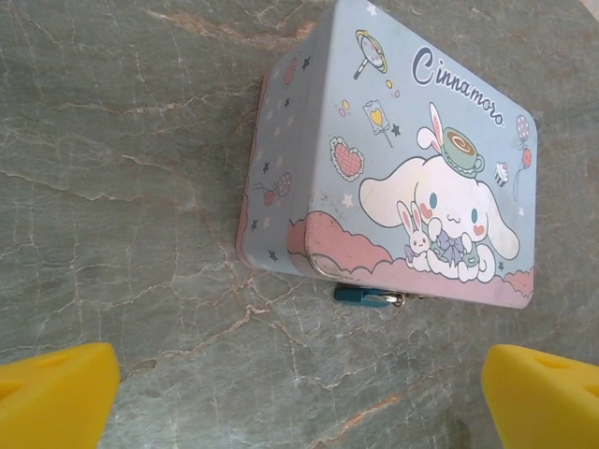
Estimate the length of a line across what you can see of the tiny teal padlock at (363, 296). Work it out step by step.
Physical size ≈ 4.6 cm
Edges: (333, 292), (404, 302)
Size in the image = √((404 - 333)² + (302 - 292)²) = 72 px
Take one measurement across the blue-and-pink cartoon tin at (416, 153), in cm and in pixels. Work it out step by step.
Physical size ≈ 18.3 cm
Edges: (255, 126), (536, 174)
Size in the image = √((536 - 255)² + (174 - 126)²) = 285 px
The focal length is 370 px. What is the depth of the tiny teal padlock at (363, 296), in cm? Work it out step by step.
Depth = focal length × physical size / size in the image = 370 × 4.6 / 72 = 23.6 cm
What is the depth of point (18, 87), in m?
0.16
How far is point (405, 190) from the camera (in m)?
0.17
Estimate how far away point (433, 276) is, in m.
0.18
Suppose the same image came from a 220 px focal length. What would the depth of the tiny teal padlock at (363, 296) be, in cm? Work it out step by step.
Depth = focal length × physical size / size in the image = 220 × 4.6 / 72 = 14.1 cm
